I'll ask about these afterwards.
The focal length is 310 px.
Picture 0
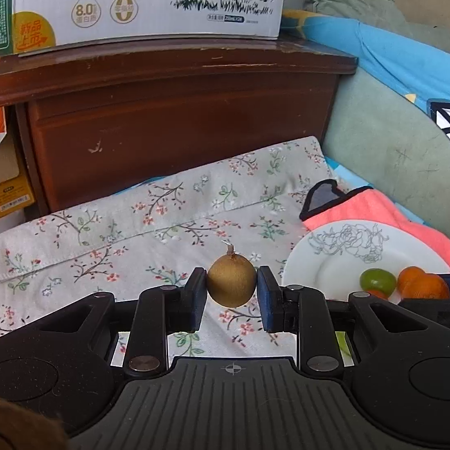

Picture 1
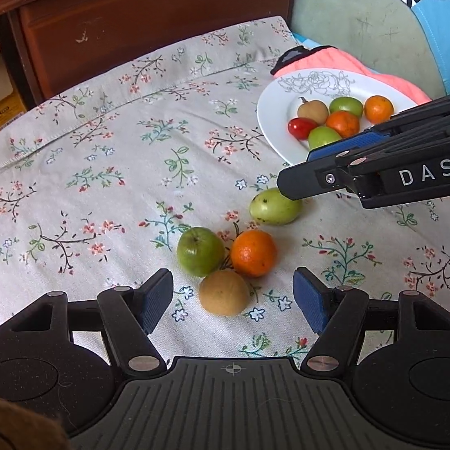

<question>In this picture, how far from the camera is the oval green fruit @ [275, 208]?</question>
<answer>It's about 201 millimetres away.</answer>
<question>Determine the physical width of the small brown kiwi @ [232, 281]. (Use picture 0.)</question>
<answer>About 25 millimetres.</answer>
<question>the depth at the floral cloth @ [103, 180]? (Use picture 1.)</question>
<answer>Its depth is about 241 millimetres.</answer>
